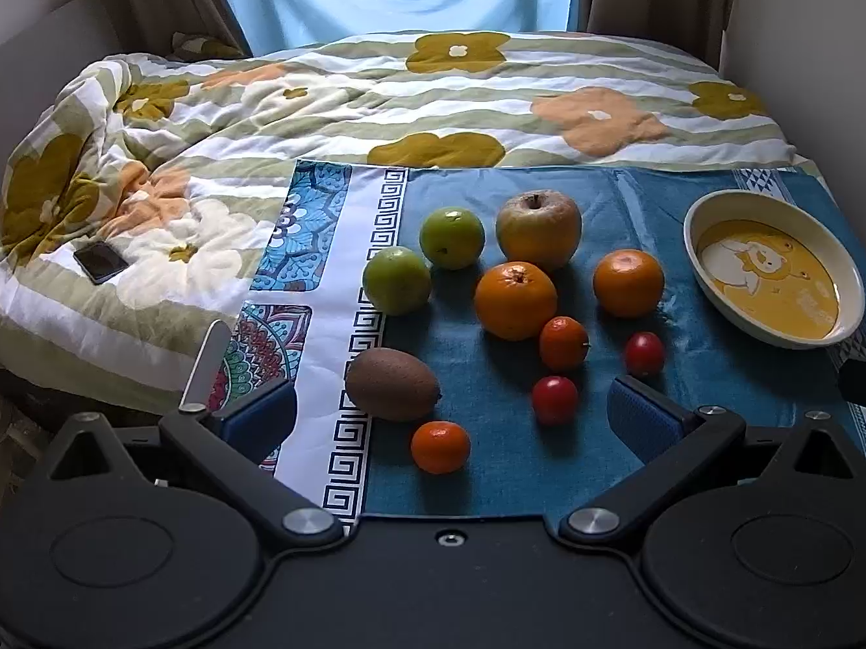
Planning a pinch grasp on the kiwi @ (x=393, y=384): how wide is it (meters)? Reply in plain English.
The width of the kiwi @ (x=393, y=384) is 0.065 m.
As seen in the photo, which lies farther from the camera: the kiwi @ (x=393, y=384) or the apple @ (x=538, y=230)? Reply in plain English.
Between the apple @ (x=538, y=230) and the kiwi @ (x=393, y=384), the one that lies farther from the camera is the apple.
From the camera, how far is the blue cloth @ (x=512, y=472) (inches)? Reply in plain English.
Seen from the camera, the blue cloth @ (x=512, y=472) lies at a depth of 11.7 in.
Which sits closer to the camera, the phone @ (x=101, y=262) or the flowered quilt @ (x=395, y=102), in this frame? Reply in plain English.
For the phone @ (x=101, y=262) versus the flowered quilt @ (x=395, y=102), closer to the camera is the phone.
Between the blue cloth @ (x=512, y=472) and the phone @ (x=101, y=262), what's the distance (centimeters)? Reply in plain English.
The direct distance between the blue cloth @ (x=512, y=472) and the phone @ (x=101, y=262) works out to 83.5 cm.
